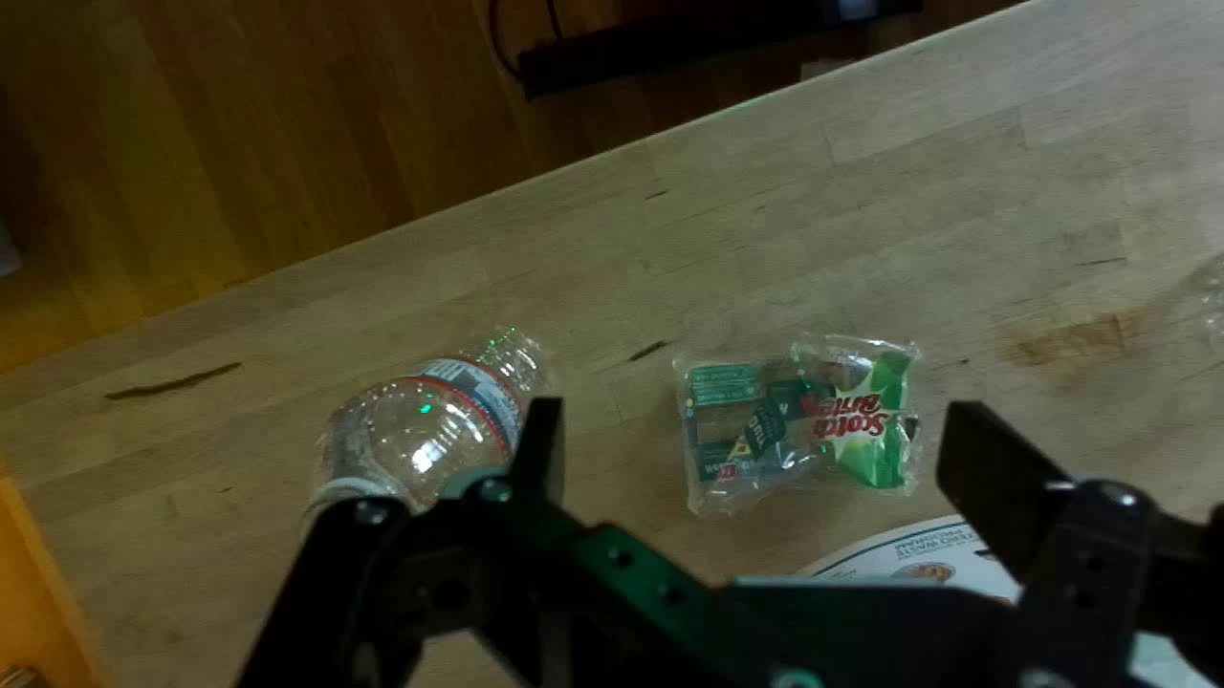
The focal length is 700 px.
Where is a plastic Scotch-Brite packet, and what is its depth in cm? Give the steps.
Position in the image: (793, 420)
Endpoints: (684, 436), (906, 403)
Apparent span = sqrt((906 - 684)^2 + (436 - 403)^2) = 224 px
True span ≈ 11.6 cm
Depth = focal length * true span / apparent span = 700 * 11.6 / 224 = 36.2 cm
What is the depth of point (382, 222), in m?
1.272
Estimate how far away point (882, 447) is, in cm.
35.5
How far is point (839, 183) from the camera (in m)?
0.354
